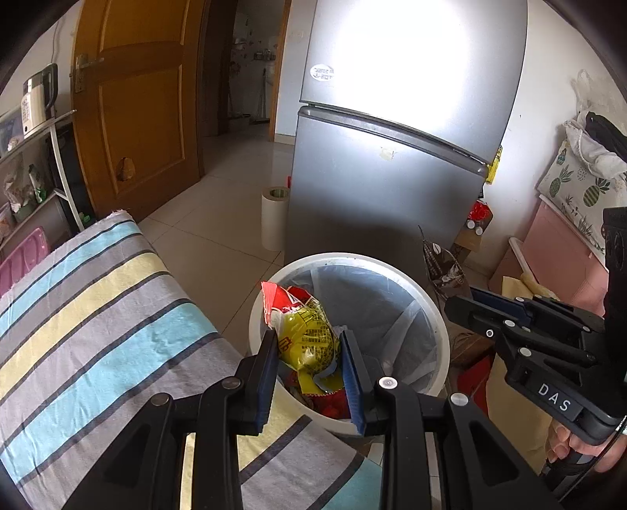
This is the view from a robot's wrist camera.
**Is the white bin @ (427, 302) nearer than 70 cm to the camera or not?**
Yes

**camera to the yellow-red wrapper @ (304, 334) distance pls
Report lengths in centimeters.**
10.5

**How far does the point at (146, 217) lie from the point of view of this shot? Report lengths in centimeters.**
108.5

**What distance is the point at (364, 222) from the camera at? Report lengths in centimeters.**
61.3

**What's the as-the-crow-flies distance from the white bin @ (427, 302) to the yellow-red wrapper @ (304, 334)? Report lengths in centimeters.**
25.0

